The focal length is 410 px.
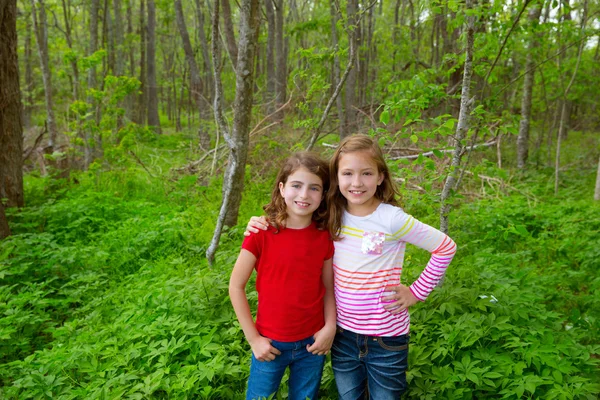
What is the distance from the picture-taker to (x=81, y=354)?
270cm

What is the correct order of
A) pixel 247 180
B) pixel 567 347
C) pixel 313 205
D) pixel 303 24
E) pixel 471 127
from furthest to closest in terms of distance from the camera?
pixel 303 24, pixel 247 180, pixel 471 127, pixel 567 347, pixel 313 205

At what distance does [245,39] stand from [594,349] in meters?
3.67

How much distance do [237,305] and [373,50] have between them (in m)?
17.6

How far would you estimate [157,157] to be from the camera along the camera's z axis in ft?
27.3

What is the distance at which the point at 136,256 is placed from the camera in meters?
4.79

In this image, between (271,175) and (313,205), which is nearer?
(313,205)

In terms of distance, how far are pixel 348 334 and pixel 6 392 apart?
217 centimetres

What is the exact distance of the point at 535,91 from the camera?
14.8 metres

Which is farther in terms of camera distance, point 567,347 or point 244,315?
point 567,347

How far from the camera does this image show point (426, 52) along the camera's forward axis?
1972cm

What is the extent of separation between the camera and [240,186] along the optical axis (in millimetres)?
4773

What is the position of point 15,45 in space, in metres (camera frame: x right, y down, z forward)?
(-3.98, -2.16, 5.66)

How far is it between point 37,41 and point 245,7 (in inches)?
296

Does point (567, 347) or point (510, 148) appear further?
point (510, 148)

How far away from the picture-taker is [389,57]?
50.6ft

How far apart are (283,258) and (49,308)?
314 centimetres

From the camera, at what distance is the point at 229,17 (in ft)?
19.0

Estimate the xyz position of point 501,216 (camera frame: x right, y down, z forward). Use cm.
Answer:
(274, 22, 550)

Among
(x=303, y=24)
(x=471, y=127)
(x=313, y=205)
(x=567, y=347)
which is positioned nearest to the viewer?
(x=313, y=205)

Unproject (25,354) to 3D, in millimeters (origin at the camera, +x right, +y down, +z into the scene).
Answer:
(-2239, 1260, 3303)

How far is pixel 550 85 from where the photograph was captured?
40.9 ft

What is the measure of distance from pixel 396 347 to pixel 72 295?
3.34 m
